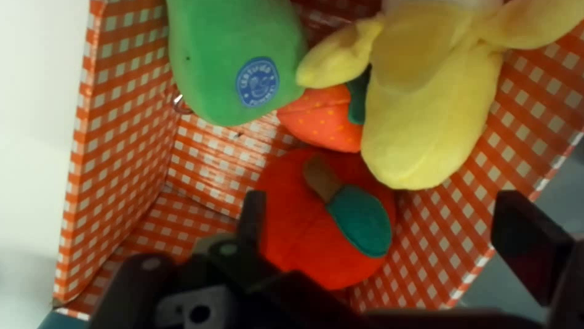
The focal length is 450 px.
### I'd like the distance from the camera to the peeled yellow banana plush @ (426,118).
17.9cm.

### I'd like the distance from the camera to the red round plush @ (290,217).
22.0cm.

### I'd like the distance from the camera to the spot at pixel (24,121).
29.6cm.

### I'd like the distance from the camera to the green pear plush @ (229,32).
16.9cm.

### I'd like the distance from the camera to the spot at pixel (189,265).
12.0cm.

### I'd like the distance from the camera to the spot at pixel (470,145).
19.1cm.

